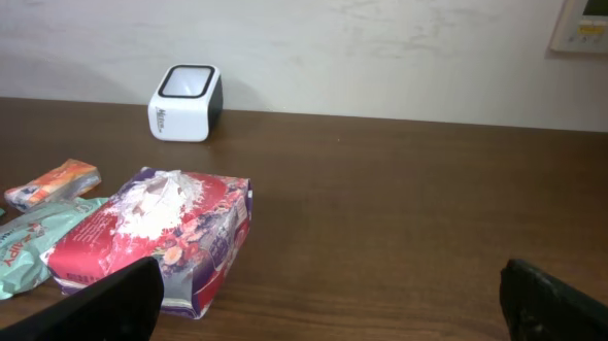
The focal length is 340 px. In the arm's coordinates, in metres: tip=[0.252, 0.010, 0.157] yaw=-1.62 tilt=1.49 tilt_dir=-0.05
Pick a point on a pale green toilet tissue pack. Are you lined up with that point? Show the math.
Pale green toilet tissue pack: at (33, 232)
Where the gripper would land if lowered vertically: below the picture
Gap right in the picture ≈ -0.253 m
Gap up in the picture ≈ 0.153 m
Picture right, in the arm's axes = (cos(yaw), sin(yaw)) = (cos(-1.62), sin(-1.62)) = (-0.049, -0.999)
Picture up, in the arm's axes = (-sin(yaw), cos(yaw)) = (0.999, -0.049)
Move = gap right · picture right + gap up · picture up = -0.253 · (-0.049, -0.999) + 0.153 · (0.999, -0.049) = (0.165, 0.245) m
Target = tip + move = (0.252, 0.010) + (0.165, 0.245) = (0.417, 0.255) m
Distance to move = √(0.165² + 0.245²) = 0.295 m
Lined up (within 0.02 m)? 0.295 ≥ 0.02, so no
